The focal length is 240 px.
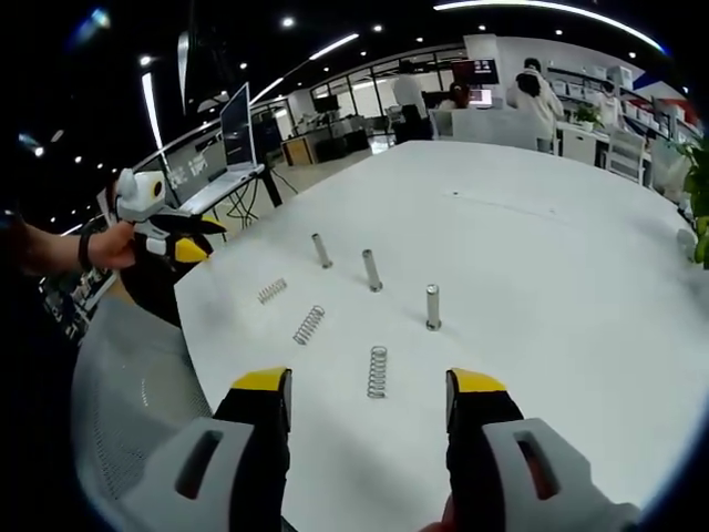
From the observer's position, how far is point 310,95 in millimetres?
4883

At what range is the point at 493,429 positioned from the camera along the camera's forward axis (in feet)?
0.18

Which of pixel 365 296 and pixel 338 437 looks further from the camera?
pixel 365 296

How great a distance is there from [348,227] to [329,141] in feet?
16.31

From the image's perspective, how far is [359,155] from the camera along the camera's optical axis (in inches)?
170.76

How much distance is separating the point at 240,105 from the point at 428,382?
0.72m

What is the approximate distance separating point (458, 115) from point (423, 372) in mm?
1228

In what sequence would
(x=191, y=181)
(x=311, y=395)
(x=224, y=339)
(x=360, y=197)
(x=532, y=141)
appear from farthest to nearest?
(x=191, y=181) → (x=532, y=141) → (x=360, y=197) → (x=224, y=339) → (x=311, y=395)

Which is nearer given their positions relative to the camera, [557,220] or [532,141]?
[557,220]

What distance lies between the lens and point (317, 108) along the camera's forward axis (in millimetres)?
4007

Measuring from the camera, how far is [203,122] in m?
3.95

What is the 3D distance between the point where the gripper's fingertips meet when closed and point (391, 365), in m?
0.10

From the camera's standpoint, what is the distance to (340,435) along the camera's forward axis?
0.17 meters

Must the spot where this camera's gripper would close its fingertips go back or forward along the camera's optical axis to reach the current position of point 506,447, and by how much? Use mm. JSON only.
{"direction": "back", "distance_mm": 82}

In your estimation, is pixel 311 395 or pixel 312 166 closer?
pixel 311 395

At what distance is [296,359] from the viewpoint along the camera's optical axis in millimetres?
250

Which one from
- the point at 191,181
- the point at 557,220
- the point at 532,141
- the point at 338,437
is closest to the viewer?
the point at 338,437

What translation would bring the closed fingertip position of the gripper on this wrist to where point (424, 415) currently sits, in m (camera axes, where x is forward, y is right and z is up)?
(0.048, 0.049, -0.065)

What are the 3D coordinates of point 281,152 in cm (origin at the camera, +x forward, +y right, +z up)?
(500.7, -203.4, 292.3)

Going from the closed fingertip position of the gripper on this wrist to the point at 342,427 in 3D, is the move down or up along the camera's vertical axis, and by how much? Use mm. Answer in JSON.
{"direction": "down", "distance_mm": 81}

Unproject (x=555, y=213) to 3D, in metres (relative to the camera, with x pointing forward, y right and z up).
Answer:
(0.346, 0.384, 0.116)

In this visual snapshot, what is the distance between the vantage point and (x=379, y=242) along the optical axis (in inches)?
15.58

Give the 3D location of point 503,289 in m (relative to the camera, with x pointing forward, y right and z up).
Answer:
(0.255, 0.172, -0.023)

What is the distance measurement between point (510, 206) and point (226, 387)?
0.57 metres

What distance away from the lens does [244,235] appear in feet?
1.93

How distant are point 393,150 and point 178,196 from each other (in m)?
5.78

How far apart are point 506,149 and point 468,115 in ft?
1.09
